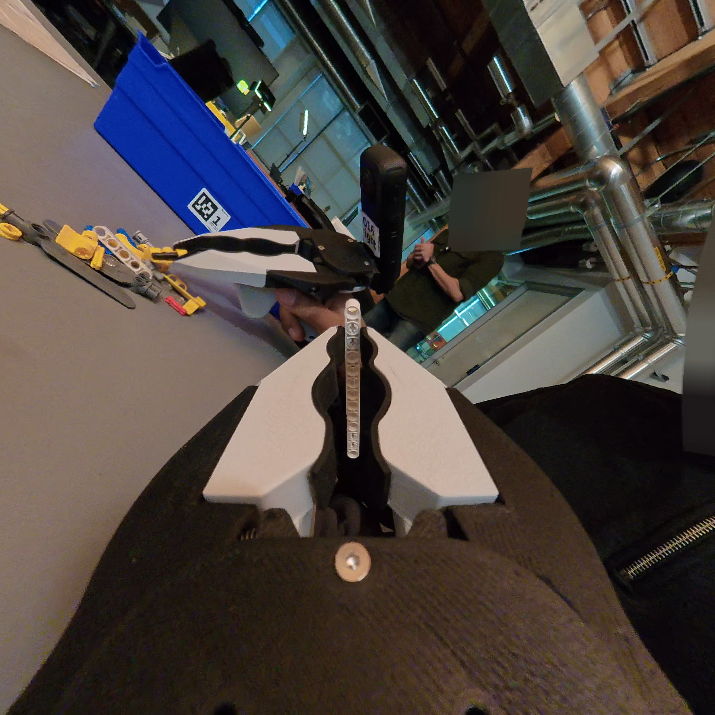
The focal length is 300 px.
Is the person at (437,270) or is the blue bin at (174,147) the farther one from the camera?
The farther one is the person.

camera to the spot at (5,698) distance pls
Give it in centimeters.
The camera is 6.5cm from the spot at (5,698).

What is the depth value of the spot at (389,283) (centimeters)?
It's about 29.7cm away.

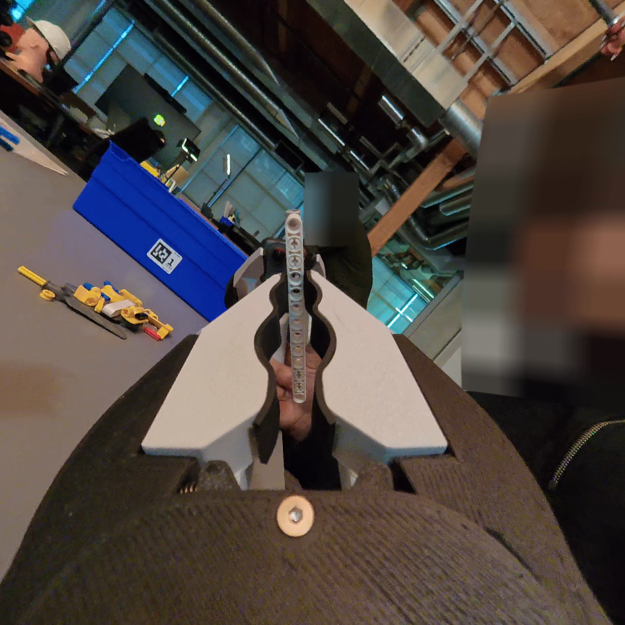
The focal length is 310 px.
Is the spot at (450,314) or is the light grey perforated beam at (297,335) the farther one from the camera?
The farther one is the spot at (450,314).

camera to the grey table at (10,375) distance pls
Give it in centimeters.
The camera is 13.9cm from the grey table at (10,375).

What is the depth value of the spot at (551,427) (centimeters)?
It's about 29.5cm away.

